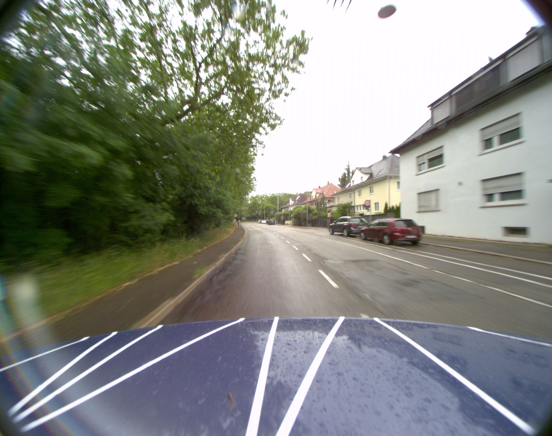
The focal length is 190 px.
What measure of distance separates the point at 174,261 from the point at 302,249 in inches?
243

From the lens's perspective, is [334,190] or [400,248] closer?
[400,248]

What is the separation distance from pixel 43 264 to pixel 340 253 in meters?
9.63

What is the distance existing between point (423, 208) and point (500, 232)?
521cm

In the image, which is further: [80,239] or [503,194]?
[503,194]

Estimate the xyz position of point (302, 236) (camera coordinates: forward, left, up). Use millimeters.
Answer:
(17308, -2226, -1481)

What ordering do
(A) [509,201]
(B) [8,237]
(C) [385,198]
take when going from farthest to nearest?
(C) [385,198] > (A) [509,201] > (B) [8,237]

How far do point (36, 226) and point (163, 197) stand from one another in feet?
10.7

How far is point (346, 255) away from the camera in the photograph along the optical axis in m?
8.41

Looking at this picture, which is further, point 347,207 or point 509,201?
point 347,207

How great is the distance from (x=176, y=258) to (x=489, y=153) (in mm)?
16549

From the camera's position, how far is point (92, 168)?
3.82 m

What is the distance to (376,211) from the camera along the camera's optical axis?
30.9 meters

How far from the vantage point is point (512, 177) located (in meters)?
9.72

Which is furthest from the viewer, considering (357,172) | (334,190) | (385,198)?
(334,190)

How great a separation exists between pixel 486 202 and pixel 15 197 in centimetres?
1917

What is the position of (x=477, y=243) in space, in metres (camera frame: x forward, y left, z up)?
(10.31, -10.69, -1.23)

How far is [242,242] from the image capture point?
13774 mm

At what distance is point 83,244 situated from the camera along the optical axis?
7073mm

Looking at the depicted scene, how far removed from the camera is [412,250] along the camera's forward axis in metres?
9.22

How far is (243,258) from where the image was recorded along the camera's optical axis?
842 cm

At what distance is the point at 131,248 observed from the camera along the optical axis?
24.7 ft

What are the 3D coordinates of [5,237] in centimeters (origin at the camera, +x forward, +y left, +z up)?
(449, 629, -39)
